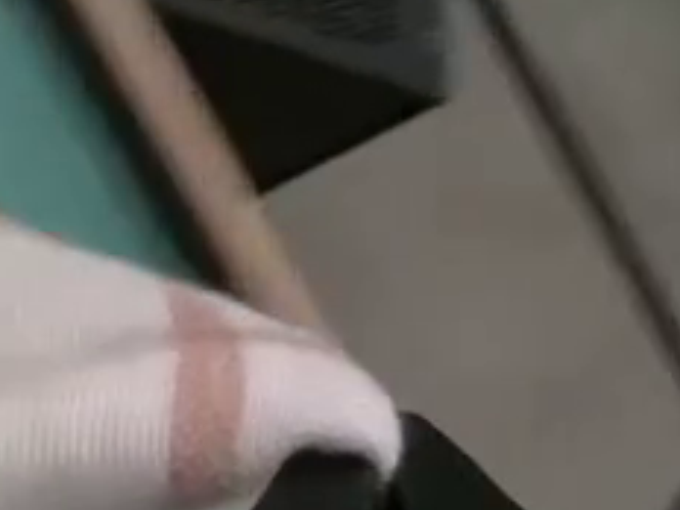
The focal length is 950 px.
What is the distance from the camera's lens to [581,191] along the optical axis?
6.019 feet

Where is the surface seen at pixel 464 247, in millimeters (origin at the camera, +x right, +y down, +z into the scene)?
(204, -11, 1624)

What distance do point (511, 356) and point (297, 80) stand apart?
926 mm

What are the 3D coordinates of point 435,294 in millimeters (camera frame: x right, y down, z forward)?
(150, 65, 1556)

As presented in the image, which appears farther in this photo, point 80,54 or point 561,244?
point 561,244

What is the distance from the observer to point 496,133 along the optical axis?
1747 mm

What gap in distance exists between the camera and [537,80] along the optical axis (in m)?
1.848

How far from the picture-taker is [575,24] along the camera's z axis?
1.968m

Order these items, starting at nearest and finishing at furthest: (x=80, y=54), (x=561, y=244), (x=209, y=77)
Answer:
(x=80, y=54) → (x=209, y=77) → (x=561, y=244)

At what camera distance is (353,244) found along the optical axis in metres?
1.488

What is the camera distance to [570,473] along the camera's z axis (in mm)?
1615

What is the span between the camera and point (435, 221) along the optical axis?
1.601 m

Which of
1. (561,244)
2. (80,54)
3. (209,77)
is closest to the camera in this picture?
(80,54)

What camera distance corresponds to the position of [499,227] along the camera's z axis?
1.684m

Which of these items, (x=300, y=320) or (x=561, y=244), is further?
(x=561, y=244)

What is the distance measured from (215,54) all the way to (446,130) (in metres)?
0.960

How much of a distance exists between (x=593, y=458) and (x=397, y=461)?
5.428 feet

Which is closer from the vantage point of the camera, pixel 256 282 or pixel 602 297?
pixel 256 282

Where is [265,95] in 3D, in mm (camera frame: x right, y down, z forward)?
(-65, -134, 804)

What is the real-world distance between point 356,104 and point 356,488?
778 mm

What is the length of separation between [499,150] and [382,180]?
0.289 m

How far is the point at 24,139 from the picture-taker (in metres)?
0.334

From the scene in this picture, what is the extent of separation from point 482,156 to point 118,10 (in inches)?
54.85
